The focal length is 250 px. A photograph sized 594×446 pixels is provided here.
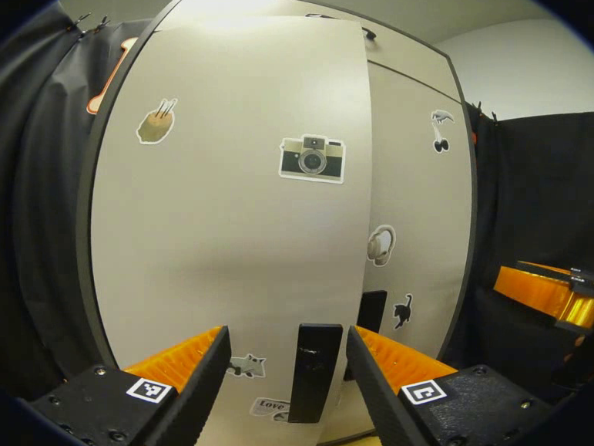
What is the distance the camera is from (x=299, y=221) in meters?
0.19

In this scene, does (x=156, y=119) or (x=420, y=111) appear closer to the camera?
(x=156, y=119)

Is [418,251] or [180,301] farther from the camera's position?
[418,251]

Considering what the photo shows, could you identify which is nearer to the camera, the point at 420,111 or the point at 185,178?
the point at 185,178

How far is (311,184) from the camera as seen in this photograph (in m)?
0.19

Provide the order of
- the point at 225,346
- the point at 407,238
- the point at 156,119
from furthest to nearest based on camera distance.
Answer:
the point at 407,238 → the point at 156,119 → the point at 225,346

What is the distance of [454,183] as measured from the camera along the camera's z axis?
11.70 inches

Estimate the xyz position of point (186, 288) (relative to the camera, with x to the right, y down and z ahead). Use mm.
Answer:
(-88, 60, 178)

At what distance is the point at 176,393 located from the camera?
0.208 feet

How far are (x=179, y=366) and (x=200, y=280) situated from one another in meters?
0.10

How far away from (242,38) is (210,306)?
0.950 ft

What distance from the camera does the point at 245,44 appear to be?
0.18 meters

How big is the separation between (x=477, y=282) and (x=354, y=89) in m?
0.98

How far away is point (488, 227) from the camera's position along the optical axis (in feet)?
2.69

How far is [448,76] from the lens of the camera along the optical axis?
1.011 ft

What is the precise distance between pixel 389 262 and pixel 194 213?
0.21 meters

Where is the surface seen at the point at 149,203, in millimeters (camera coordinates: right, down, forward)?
(-120, -18, 174)

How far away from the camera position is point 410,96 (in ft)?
0.90

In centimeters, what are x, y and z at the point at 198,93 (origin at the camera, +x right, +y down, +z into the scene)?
(-8.6, -12.9, 17.6)

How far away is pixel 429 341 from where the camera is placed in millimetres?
300

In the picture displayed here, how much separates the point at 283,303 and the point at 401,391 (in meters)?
0.13

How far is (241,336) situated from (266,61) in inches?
10.96

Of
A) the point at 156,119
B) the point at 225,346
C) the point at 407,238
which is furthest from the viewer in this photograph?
the point at 407,238
